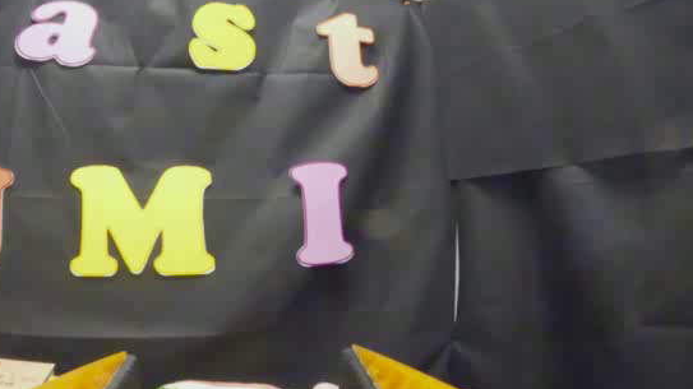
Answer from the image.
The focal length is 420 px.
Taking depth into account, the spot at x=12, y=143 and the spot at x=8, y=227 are 26.9 centimeters apart.
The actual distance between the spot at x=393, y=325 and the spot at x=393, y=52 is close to 100.3 centimeters.
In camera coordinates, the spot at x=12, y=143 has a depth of 84.1 centimeters.
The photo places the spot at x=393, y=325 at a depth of 117.6 centimeters.
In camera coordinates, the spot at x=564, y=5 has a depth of 92.8 centimeters.
